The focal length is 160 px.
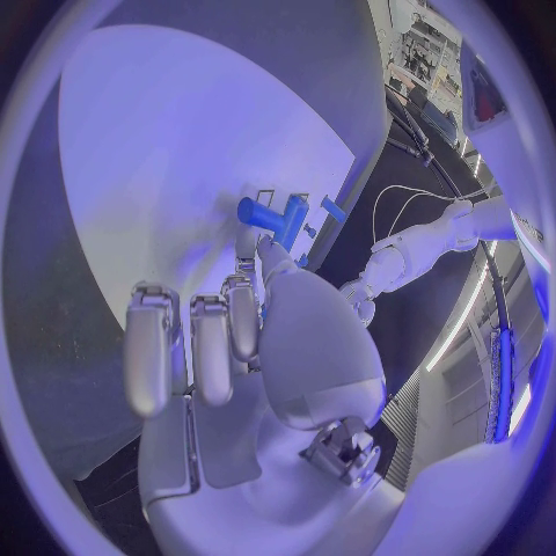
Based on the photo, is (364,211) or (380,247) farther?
(364,211)

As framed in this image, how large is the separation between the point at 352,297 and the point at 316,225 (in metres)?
0.191

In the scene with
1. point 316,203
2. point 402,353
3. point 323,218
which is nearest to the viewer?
point 316,203

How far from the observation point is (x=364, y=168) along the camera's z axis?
39.6cm

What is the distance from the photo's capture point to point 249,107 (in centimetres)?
7.5

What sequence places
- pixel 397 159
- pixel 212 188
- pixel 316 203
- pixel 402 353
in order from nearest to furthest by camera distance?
1. pixel 212 188
2. pixel 316 203
3. pixel 397 159
4. pixel 402 353

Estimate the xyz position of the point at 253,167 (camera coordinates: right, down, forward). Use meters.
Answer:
(-0.015, -0.068, 0.108)

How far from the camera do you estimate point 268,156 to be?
0.112 meters

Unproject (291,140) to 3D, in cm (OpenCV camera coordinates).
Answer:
(1.6, -9.8, 11.9)

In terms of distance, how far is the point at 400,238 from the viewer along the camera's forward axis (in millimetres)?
334

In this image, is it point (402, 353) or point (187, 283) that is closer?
point (187, 283)

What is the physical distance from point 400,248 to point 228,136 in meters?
0.435

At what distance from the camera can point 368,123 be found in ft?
0.746

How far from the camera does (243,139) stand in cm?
8.8

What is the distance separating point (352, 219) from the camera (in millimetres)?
690

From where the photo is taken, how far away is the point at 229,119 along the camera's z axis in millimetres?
73

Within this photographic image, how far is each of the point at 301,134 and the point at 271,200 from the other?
2.42 inches

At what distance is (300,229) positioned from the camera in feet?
0.788

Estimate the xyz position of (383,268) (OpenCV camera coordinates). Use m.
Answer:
(0.281, -0.020, 0.340)

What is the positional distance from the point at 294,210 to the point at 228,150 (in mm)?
77

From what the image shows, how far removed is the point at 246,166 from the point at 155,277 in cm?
9.1
